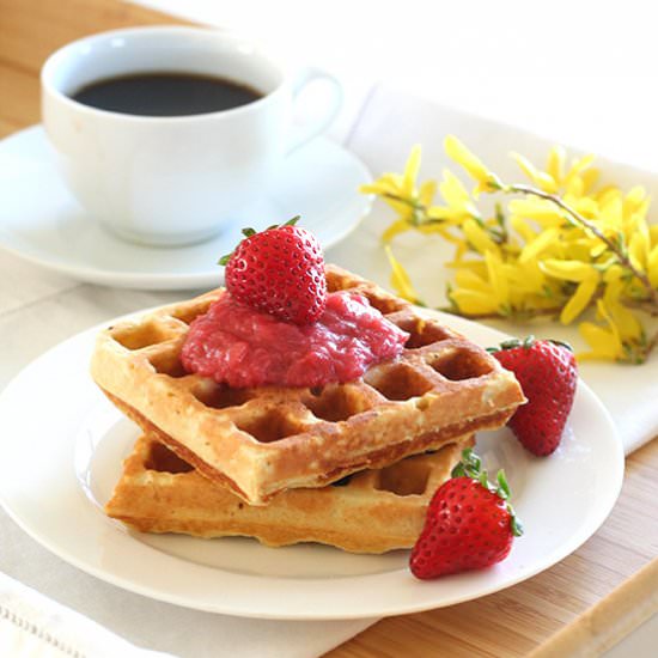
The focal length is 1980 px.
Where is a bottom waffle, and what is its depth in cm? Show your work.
Location: (292, 511)
Edges: (113, 500), (425, 504)
Size in pixels = sqrt((425 - 113)**2 + (504 - 500)**2) = 312 px
Actual size ~ 10.1 cm
Depth = focal length * actual size / size in pixels = 1980 * 10.1 / 312 = 64.1 cm
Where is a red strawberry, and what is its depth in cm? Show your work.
Location: (465, 524)
Edges: (426, 579), (499, 471)
Size in pixels = sqrt((499 - 426)**2 + (579 - 471)**2) = 130 px
Actual size ~ 4.0 cm
Depth = focal length * actual size / size in pixels = 1980 * 4.0 / 130 = 60.9 cm
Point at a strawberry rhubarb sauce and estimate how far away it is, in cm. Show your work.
Location: (290, 346)
Edges: (182, 351), (407, 336)
Size in pixels = sqrt((407 - 182)**2 + (351 - 336)**2) = 225 px
Actual size ~ 7.5 cm
Depth = focal length * actual size / size in pixels = 1980 * 7.5 / 225 = 66.0 cm
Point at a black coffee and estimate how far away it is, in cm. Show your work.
Location: (165, 95)
Edges: (72, 95), (261, 95)
Size in pixels = 261 - 72 = 189 px
Actual size ~ 8.3 cm
Depth = focal length * actual size / size in pixels = 1980 * 8.3 / 189 = 87.0 cm
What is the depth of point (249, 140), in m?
0.83
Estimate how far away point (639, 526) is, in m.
0.68
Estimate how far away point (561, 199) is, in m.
0.81
